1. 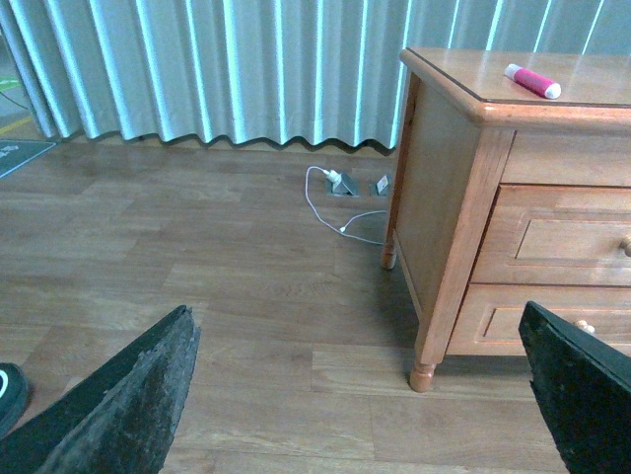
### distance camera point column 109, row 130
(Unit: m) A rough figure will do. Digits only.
1.7

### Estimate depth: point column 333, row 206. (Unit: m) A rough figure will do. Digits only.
1.3

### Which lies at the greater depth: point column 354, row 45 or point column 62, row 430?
point column 354, row 45

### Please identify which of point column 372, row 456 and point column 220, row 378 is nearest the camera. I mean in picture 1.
point column 372, row 456

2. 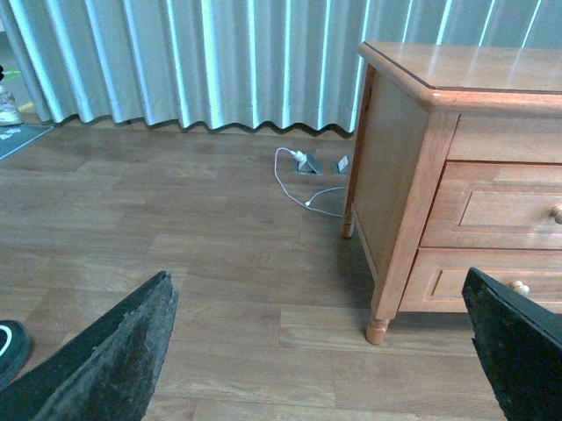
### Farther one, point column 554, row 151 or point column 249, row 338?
point column 249, row 338

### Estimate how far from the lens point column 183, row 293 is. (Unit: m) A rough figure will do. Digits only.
0.8

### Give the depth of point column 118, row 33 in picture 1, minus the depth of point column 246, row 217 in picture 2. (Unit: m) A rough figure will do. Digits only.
0.3

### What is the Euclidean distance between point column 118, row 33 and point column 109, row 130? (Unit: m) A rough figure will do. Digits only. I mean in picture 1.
0.4

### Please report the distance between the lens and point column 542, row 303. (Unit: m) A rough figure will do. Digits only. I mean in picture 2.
0.6

